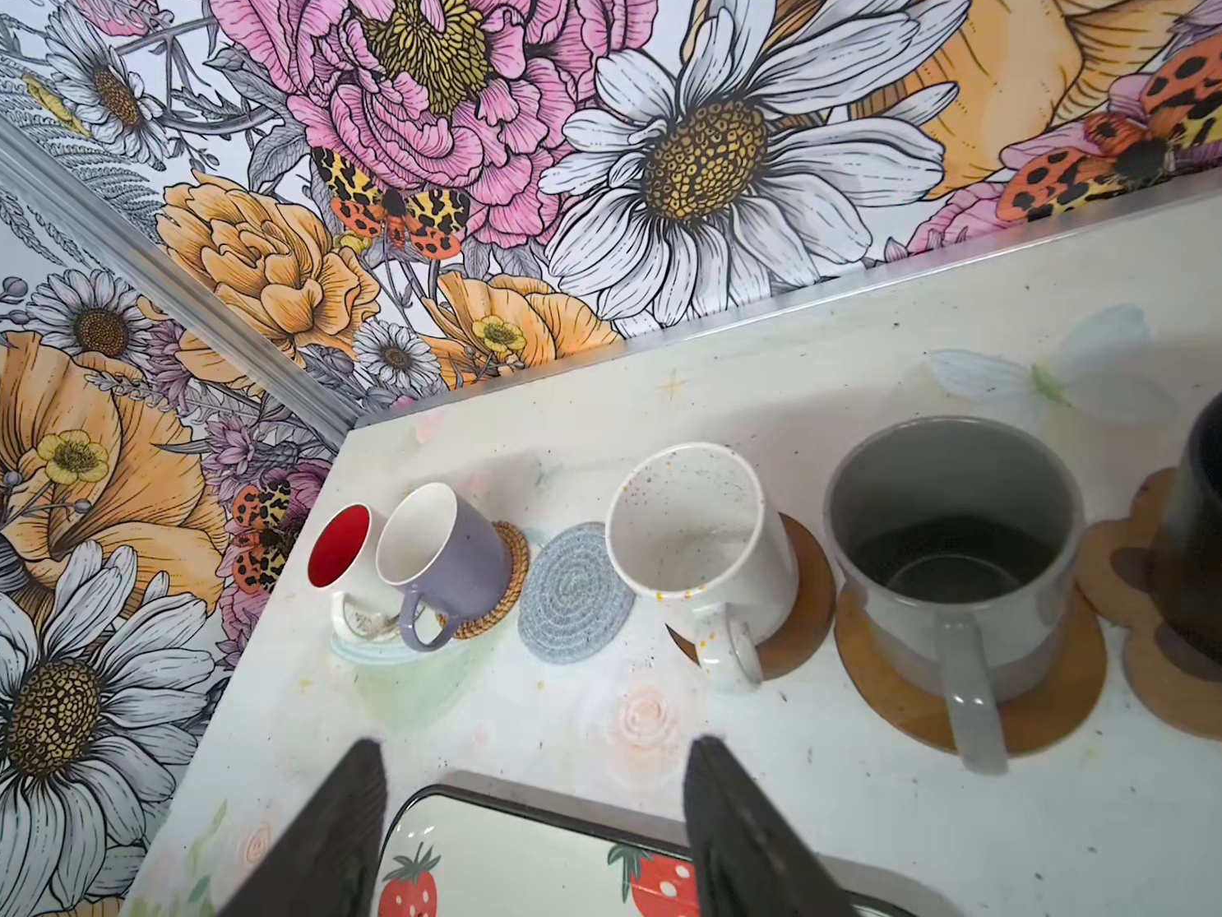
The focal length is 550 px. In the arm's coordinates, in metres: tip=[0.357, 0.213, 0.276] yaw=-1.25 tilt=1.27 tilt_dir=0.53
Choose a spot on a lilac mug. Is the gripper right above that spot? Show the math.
Lilac mug: at (442, 555)
Going straight down, the gripper lands at: (842, 905)
Gap right in the picture ≈ -0.198 m
Gap up in the picture ≈ 0.204 m
Picture right, in the arm's axes = (cos(yaw), sin(yaw)) = (cos(-1.25), sin(-1.25)) = (0.315, -0.949)
Picture up, in the arm's axes = (-sin(yaw), cos(yaw)) = (0.949, 0.315)
Move = gap right * picture right + gap up * picture up = -0.198 * (0.315, -0.949) + 0.204 * (0.949, 0.315) = (0.131, 0.252) m
Target = tip + move = (0.357, 0.213) + (0.131, 0.252) = (0.488, 0.465) m
Distance to move = sqrt(0.131^2 + 0.252^2) = 0.284 m
Lined up (within 0.02 m)? 0.284 >= 0.02, so no
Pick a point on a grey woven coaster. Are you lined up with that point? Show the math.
Grey woven coaster: at (574, 606)
Going straight down, the gripper lands at: (842, 905)
Gap right in the picture ≈ -0.132 m
Gap up in the picture ≈ 0.181 m
Picture right, in the arm's axes = (cos(yaw), sin(yaw)) = (cos(-1.25), sin(-1.25)) = (0.315, -0.949)
Picture up, in the arm's axes = (-sin(yaw), cos(yaw)) = (0.949, 0.315)
Move = gap right * picture right + gap up * picture up = -0.132 * (0.315, -0.949) + 0.181 * (0.949, 0.315) = (0.130, 0.182) m
Target = tip + move = (0.357, 0.213) + (0.130, 0.182) = (0.487, 0.395) m
Distance to move = sqrt(0.130^2 + 0.182^2) = 0.224 m
Lined up (within 0.02 m)? 0.224 >= 0.02, so no
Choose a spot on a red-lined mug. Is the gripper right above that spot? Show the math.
Red-lined mug: at (365, 603)
Going straight down, the gripper lands at: (842, 905)
Gap right in the picture ≈ -0.322 m
Gap up in the picture ≈ 0.220 m
Picture right, in the arm's axes = (cos(yaw), sin(yaw)) = (cos(-1.25), sin(-1.25)) = (0.315, -0.949)
Picture up, in the arm's axes = (-sin(yaw), cos(yaw)) = (0.949, 0.315)
Move = gap right * picture right + gap up * picture up = -0.322 * (0.315, -0.949) + 0.220 * (0.949, 0.315) = (0.107, 0.375) m
Target = tip + move = (0.357, 0.213) + (0.107, 0.375) = (0.464, 0.588) m
Distance to move = sqrt(0.107^2 + 0.375^2) = 0.390 m
Lined up (within 0.02 m)? 0.390 >= 0.02, so no
